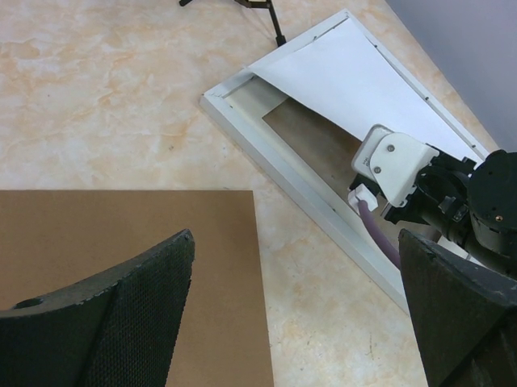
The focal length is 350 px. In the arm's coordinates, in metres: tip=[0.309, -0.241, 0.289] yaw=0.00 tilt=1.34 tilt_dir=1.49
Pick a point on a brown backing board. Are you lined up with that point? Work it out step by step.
Brown backing board: at (35, 239)
Spot straight below the gripper: (209, 314)
Error right in the picture ≈ -0.178 m
Error up in the picture ≈ 0.060 m
Picture right, in the arm's axes = (cos(yaw), sin(yaw)) = (cos(0.00), sin(0.00)) = (1.000, 0.000)
Picture up, in the arm's axes = (-sin(yaw), cos(yaw)) = (0.000, 1.000)
Move = error right × picture right + error up × picture up = -0.178 × (1.000, 0.000) + 0.060 × (0.000, 1.000) = (-0.178, 0.060) m
New position = tip + move = (0.309, -0.241) + (-0.178, 0.060) = (0.131, -0.181) m
Distance to move = √((-0.178)² + 0.060²) = 0.188 m
Lined up (within 0.02 m)? 0.188 ≥ 0.02, so no
